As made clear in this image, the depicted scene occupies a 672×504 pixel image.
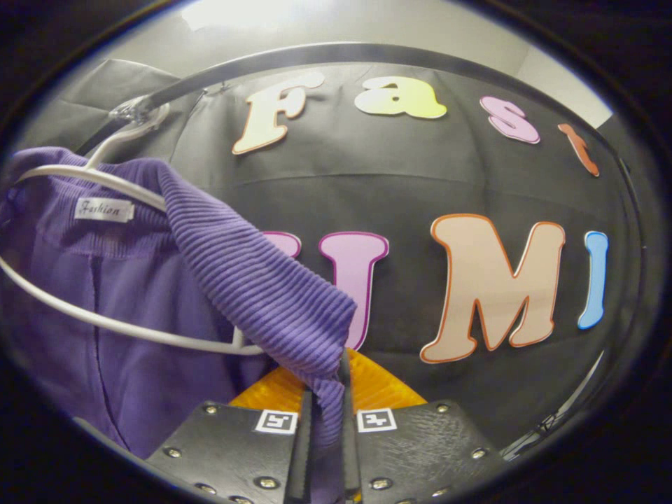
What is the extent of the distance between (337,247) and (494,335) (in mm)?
364

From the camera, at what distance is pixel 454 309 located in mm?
334

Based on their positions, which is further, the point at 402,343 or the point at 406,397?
the point at 402,343

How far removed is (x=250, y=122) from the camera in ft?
1.670

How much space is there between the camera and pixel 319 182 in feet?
1.397

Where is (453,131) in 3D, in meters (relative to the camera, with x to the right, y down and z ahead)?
(0.275, -0.321, 0.398)

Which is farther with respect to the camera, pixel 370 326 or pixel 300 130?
pixel 300 130

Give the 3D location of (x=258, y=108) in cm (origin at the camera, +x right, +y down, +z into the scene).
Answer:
(-22.8, -49.3, 51.6)

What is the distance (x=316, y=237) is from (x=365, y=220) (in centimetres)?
9.7

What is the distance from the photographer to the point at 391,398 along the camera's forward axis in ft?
0.251

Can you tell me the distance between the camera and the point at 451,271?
0.333 metres

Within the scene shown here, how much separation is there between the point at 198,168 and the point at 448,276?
66.8cm

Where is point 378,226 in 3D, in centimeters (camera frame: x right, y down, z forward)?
(7.5, -5.2, 39.0)

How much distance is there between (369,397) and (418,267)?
31.8cm

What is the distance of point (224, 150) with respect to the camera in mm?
508

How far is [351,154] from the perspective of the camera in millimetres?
424

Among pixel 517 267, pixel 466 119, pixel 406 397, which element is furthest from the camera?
pixel 466 119

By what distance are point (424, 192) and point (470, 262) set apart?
163 millimetres

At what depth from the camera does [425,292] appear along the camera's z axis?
0.361m

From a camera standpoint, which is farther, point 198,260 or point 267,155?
point 267,155

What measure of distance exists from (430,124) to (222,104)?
0.705 m

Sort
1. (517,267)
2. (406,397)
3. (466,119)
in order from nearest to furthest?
1. (406,397)
2. (517,267)
3. (466,119)

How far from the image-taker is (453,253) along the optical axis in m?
0.332
